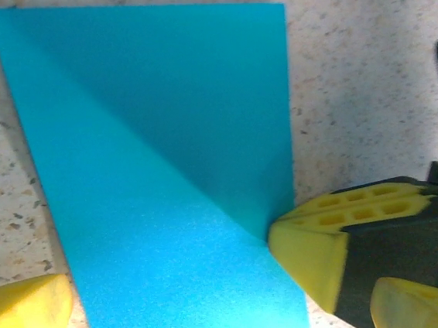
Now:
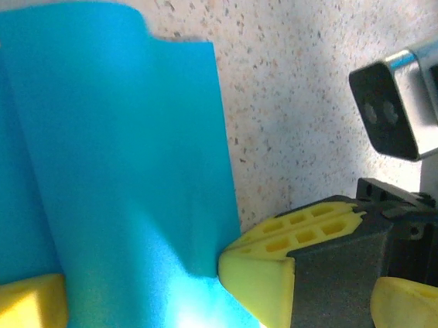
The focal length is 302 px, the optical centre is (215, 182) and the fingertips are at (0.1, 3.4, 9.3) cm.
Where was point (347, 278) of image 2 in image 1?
[404, 258]
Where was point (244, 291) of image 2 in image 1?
[293, 261]
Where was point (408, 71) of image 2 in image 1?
out of view
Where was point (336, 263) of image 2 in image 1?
[394, 242]
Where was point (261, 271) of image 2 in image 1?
[311, 242]
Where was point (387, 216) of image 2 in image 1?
out of view
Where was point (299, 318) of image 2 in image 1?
[346, 293]
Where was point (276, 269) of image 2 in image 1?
[328, 242]
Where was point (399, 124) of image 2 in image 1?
out of view
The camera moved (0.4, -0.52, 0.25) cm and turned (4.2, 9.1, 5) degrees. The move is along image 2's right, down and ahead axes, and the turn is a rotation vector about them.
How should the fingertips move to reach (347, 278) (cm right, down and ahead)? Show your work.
In image 1: (404, 258)
Lens distortion: small
Corrected for the turn = (404, 258) rotated by (-4.2, -9.1, -5) degrees = (352, 261)
Parallax in y = 261 − 278 = -17 px
Pixels from centre = 261 − 182 = 79 px
Depth = (focal length × move down − pixels from centre × move ahead) / parallax = (302 × (-0.52) − 79 × 0.25) / (-17) = (-157.04 − 19.75) / (-17) = -176.79 / (-17) = 10.4 cm
Right of the camera = (x − centre x) × depth / focal length = (347 − 215) × 10.4 / 302 = 4.5 cm
Down from the camera = (y − centre y) × depth / focal length = (278 − 182) × 10.4 / 302 = 3.3 cm
Offset = (right, down, depth) − fingertips = (4.5, 3.3, 10.4) − (0.1, 3.4, 9.3) = (4.4, -0.1, 1.1) cm
Between the fingers? maybe
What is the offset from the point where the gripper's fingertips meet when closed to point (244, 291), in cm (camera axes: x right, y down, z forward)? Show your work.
In image 1: (293, 261)
Lens distortion: small
Corrected for the turn = (293, 261) rotated by (-4.2, -9.1, -5) degrees = (252, 277)
Parallax in y = 277 − 291 = -14 px
Pixels from centre = 277 − 182 = 95 px
Depth = (focal length × move down − pixels from centre × move ahead) / parallax = (302 × (-0.52) − 95 × 0.25) / (-14) = (-157.04 − 23.75) / (-14) = -180.79 / (-14) = 12.9 cm
Right of the camera = (x − centre x) × depth / focal length = (244 − 215) × 12.9 / 302 = 1.2 cm
Down from the camera = (y − centre y) × depth / focal length = (291 − 182) × 12.9 / 302 = 4.7 cm
Offset = (right, down, depth) − fingertips = (1.2, 4.7, 12.9) − (0.1, 3.4, 9.3) = (1.1, 1.3, 3.6) cm
Between the fingers? no
